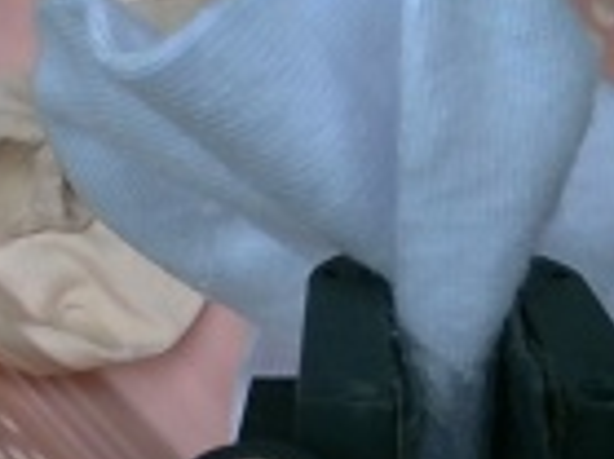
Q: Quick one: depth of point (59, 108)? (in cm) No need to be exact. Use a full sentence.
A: The z-distance from the camera to point (59, 108) is 12 cm.
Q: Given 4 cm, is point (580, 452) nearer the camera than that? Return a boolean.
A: false
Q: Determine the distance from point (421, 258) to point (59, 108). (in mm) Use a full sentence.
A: The distance separating point (421, 258) and point (59, 108) is roughly 53 mm.
